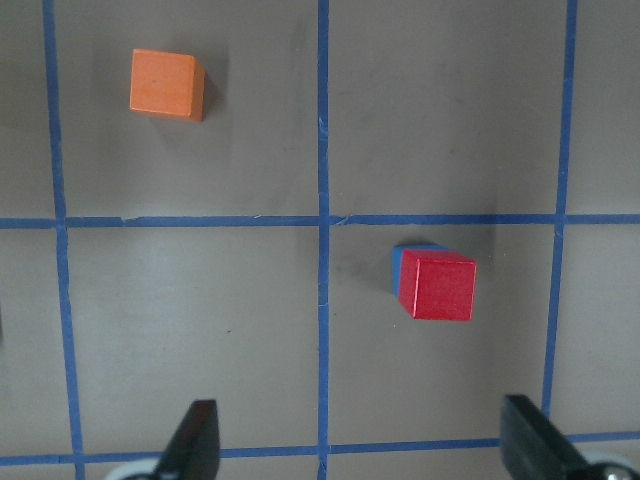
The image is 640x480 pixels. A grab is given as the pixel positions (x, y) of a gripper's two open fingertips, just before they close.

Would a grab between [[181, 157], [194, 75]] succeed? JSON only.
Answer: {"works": false, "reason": "finger_hits_object"}

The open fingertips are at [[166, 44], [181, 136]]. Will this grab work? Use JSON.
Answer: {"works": true}

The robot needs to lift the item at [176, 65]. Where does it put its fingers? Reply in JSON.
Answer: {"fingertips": [[142, 127], [203, 53]]}

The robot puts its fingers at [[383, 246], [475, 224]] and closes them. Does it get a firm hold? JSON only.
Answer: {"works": false, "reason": "slips"}

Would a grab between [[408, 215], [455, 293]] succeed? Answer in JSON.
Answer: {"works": false, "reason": "finger_hits_object"}

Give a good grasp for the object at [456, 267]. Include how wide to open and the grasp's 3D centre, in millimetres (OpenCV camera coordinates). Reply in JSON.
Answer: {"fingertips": [[430, 325], [444, 237]], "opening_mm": 77, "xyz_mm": [98, 36, 393]}

